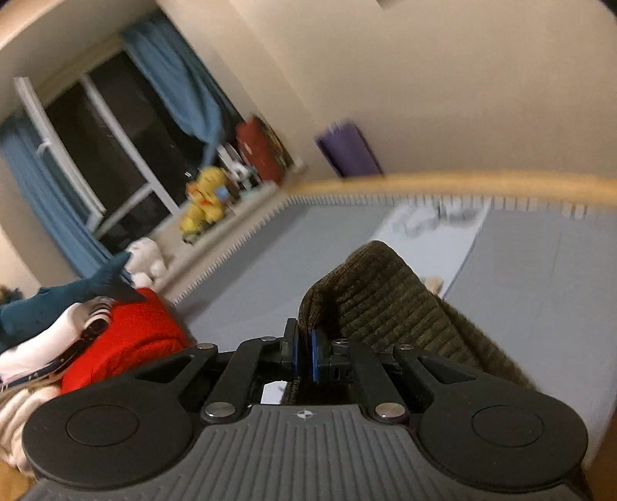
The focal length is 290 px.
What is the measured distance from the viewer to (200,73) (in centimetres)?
162.1

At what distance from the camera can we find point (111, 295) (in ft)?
2.923

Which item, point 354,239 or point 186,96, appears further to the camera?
point 186,96

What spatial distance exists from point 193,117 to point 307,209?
1094mm

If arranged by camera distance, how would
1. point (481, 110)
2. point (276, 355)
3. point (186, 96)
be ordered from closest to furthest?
point (276, 355)
point (481, 110)
point (186, 96)

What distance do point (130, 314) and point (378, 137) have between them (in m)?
1.310

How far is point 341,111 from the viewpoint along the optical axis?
51.89 inches

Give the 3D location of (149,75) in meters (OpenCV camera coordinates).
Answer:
(-1.149, -1.356, 1.594)

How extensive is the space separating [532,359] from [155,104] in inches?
96.60

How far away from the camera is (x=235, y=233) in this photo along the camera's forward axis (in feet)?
4.736

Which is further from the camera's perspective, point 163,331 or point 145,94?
point 145,94

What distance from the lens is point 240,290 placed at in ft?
3.484

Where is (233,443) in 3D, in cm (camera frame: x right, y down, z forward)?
(-1.4, 3.5, 4.6)

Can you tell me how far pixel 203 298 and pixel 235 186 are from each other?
2.268 feet

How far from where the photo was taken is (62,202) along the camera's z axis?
4.532 ft

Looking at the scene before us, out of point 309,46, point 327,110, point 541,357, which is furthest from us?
point 327,110

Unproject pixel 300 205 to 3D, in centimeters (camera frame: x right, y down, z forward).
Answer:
(-2.2, -25.4, 137.9)

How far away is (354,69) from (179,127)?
137.1 cm

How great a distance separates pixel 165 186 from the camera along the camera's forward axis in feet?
6.497

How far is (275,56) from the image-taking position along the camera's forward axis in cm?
128.9

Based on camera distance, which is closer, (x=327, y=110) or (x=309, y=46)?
(x=309, y=46)

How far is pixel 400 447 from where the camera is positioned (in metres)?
0.045

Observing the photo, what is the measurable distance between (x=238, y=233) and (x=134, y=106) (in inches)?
56.67
